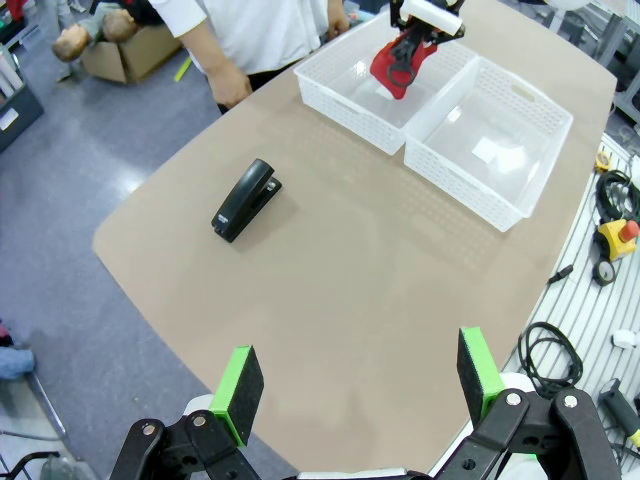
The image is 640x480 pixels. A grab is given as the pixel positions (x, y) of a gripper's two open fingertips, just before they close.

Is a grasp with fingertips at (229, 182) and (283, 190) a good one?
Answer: Yes

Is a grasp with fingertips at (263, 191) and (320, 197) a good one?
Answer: No

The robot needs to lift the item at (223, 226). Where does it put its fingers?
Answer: [[226, 186], [265, 212]]

